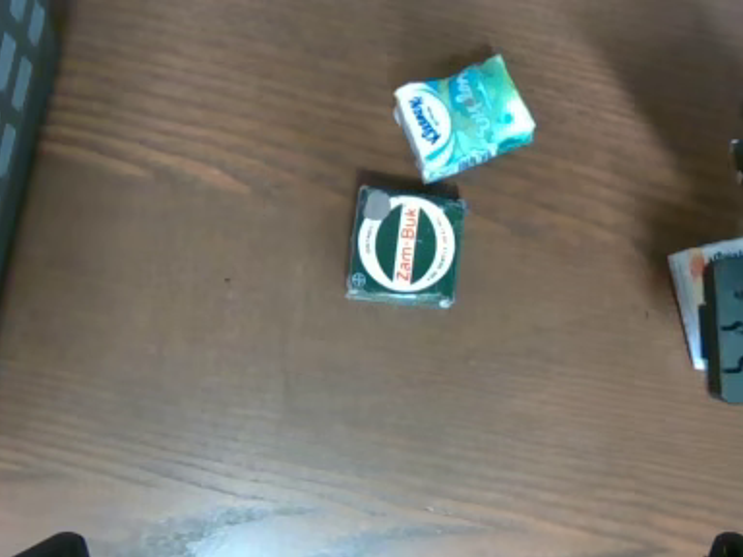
What's the z-distance of the mint wipes pack at 461,115 from the camera?
A: 35.7 cm B: 11.7 cm C: 62.5 cm D: 20.4 cm
A: 35.7 cm
In this image, is the mint wipes pack at 461,115 narrower than 2.7 cm?
A: Yes B: No
B: No
Please, the length of the mint wipes pack at 461,115?
A: 3.2 cm B: 7.0 cm C: 1.5 cm
B: 7.0 cm
